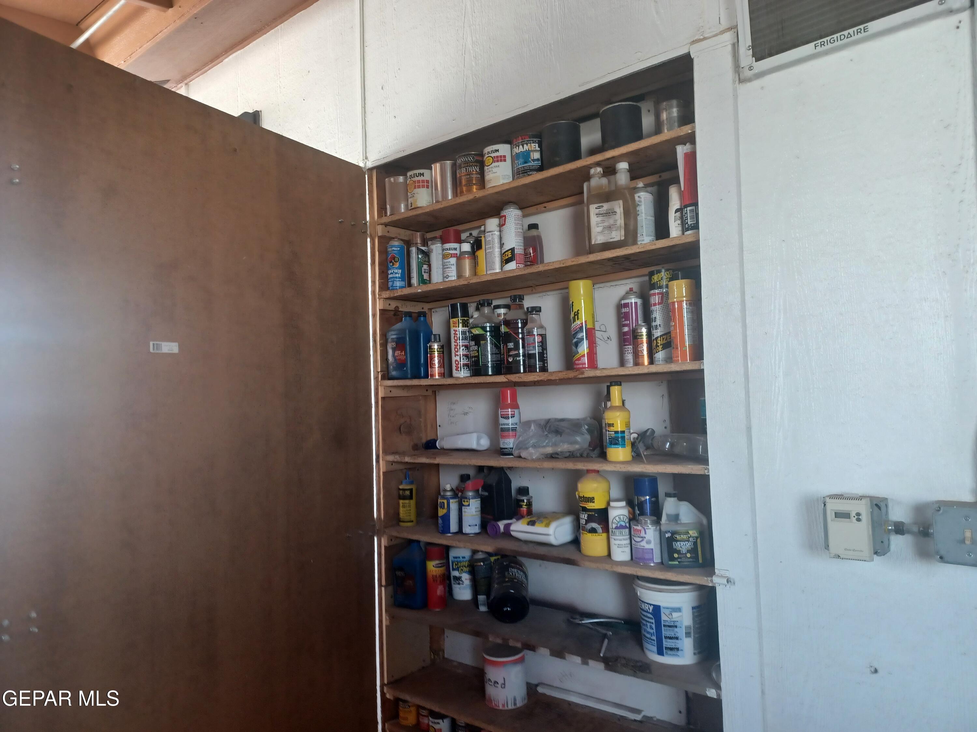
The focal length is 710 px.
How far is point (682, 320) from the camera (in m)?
1.72
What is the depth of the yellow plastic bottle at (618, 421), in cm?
200.5
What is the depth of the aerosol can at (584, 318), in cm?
196.8
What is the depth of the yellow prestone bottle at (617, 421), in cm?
193.7
